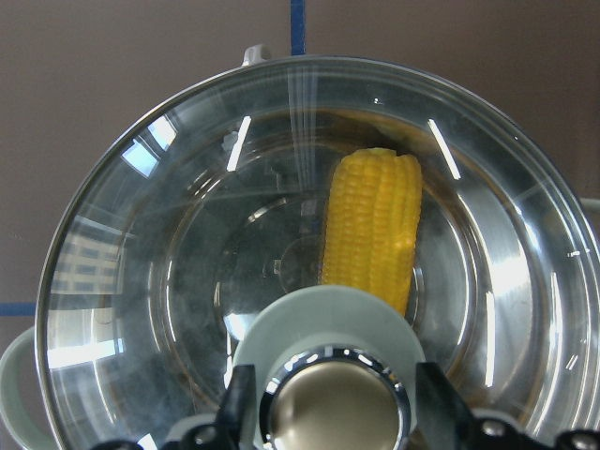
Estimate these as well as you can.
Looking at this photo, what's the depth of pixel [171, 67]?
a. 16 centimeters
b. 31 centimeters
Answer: b
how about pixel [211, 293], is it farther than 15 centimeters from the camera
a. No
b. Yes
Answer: b
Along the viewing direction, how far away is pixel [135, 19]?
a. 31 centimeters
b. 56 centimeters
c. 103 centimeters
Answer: a
